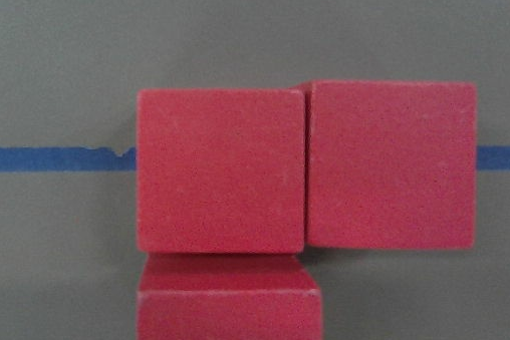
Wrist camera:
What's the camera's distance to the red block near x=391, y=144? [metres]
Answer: 0.14 meters
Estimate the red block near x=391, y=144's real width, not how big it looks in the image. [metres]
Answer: 0.05 meters
